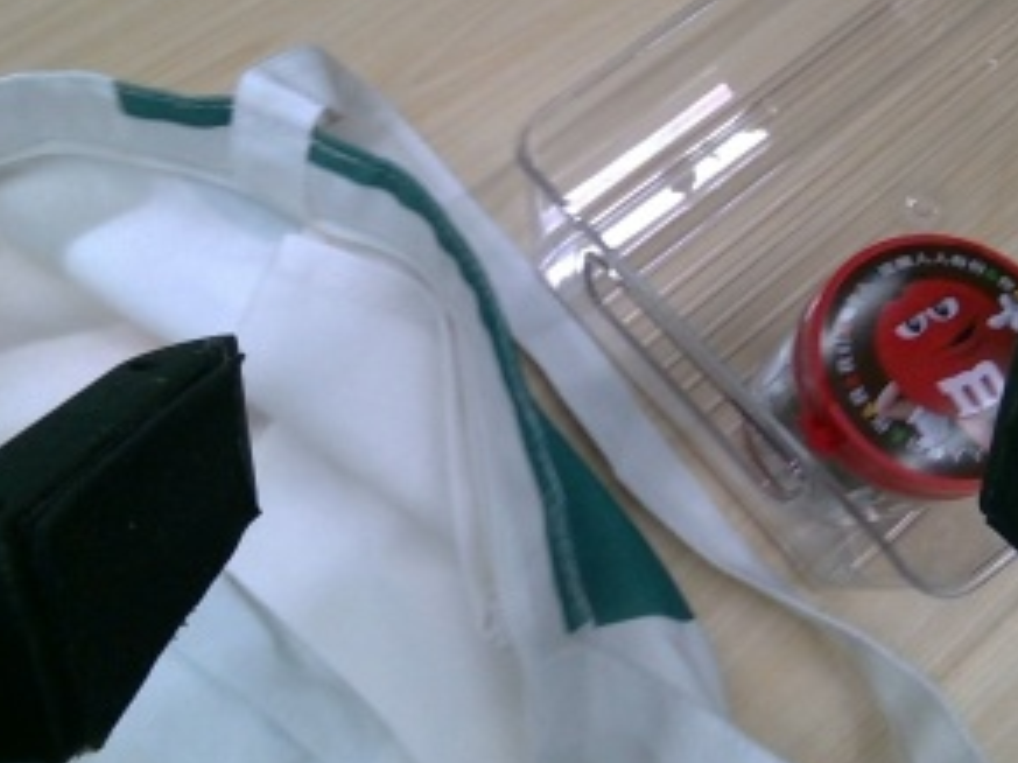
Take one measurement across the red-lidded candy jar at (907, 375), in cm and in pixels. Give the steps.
True size ≈ 6.7 cm
Edge pixels: (848, 474), (985, 246)
Apparent size = √((985 − 848)² + (474 − 246)²) = 266 px
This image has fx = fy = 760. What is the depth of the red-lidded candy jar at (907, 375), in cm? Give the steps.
Depth = focal length × true size / apparent size = 760 × 6.7 / 266 = 19.1 cm
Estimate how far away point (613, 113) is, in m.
0.29
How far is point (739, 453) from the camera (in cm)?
25.1
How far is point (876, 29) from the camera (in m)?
0.31
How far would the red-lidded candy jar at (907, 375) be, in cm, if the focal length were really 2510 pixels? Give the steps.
Depth = focal length × true size / apparent size = 2510 × 6.7 / 266 = 63.2 cm
